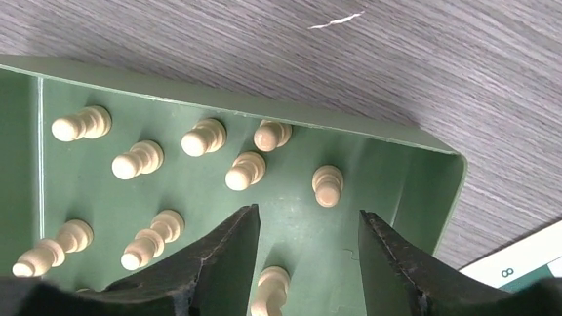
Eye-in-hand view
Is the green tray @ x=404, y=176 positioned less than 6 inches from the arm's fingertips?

Yes

